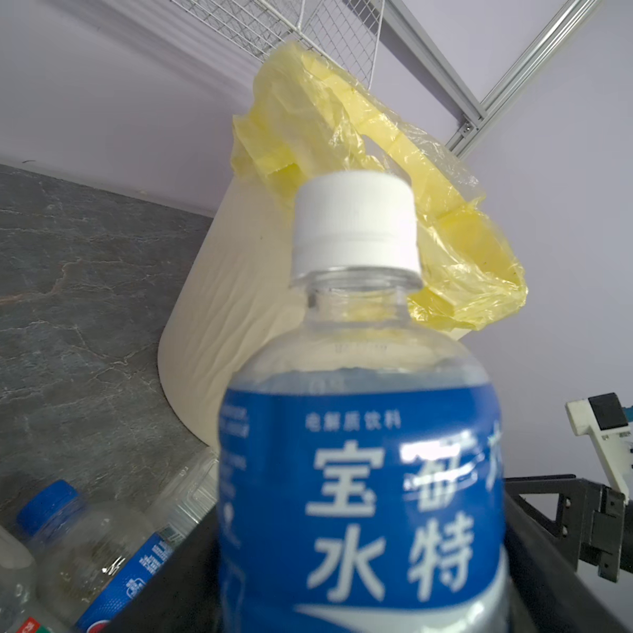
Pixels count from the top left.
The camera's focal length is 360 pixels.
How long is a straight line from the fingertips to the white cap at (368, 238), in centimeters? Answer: Roughly 6.8 cm.
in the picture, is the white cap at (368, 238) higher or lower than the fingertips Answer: Higher.
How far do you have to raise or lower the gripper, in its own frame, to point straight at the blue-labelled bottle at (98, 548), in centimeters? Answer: Down by 13.5 cm.
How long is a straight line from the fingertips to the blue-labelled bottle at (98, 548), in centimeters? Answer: Roughly 22.3 cm.
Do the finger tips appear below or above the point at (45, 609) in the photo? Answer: Above.
